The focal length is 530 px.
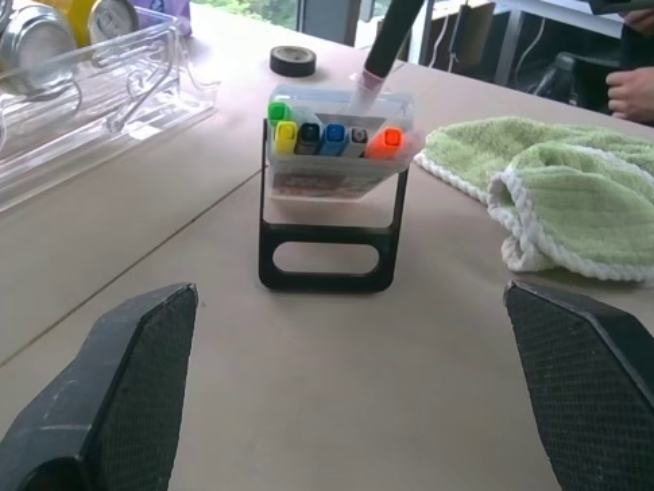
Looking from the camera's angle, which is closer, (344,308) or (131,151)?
(344,308)

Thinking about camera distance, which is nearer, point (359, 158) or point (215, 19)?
point (359, 158)

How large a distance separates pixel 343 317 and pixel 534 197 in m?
0.141

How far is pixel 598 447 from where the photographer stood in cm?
7.2

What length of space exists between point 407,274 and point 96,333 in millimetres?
259

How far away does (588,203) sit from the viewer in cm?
33.5

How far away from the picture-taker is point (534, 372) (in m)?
0.092

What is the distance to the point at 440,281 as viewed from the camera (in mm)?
317

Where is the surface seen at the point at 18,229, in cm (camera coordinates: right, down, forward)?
(-18.9, -1.0, 31.6)

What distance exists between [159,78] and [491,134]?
0.886 feet

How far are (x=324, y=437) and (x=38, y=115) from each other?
26.8 centimetres

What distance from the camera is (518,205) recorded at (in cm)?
32.7

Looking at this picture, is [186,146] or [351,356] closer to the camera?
[351,356]

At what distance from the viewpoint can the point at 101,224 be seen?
1.082 feet

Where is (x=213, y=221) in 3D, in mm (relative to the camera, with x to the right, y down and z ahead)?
(-73, -15, 343)

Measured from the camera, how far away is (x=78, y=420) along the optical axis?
5.8 centimetres

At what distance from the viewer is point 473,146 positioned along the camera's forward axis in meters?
0.442

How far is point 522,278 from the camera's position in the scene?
324 mm

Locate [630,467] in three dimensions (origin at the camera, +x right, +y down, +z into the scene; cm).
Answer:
(3.8, 2.8, 6.5)

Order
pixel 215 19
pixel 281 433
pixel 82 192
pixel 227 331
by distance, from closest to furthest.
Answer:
pixel 281 433 < pixel 227 331 < pixel 82 192 < pixel 215 19

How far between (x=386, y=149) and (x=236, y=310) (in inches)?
4.52

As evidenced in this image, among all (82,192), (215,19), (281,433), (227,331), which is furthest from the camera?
(215,19)

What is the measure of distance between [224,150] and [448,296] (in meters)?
0.212
